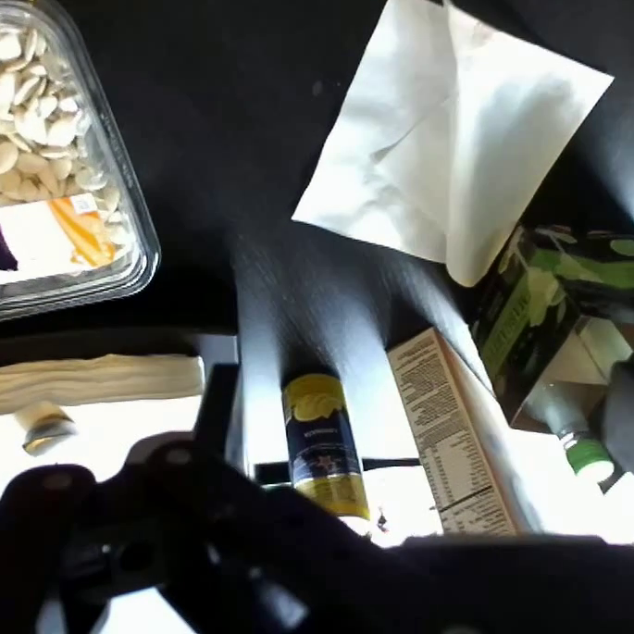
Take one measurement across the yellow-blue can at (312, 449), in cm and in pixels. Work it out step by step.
True size: about 5.1 cm
Endpoints: (289, 454), (354, 442)
Size in pixels = sqrt((354 - 289)^2 + (454 - 442)^2) = 66 px
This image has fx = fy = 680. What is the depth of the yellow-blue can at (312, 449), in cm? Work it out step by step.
Distance = focal length * true size / size in pixels = 680 * 5.1 / 66 = 52.5 cm
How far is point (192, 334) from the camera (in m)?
0.49
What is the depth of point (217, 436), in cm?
12.6
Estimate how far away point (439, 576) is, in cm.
8.3
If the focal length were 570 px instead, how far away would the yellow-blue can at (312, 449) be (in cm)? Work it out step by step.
Distance = focal length * true size / size in pixels = 570 * 5.1 / 66 = 44.0 cm
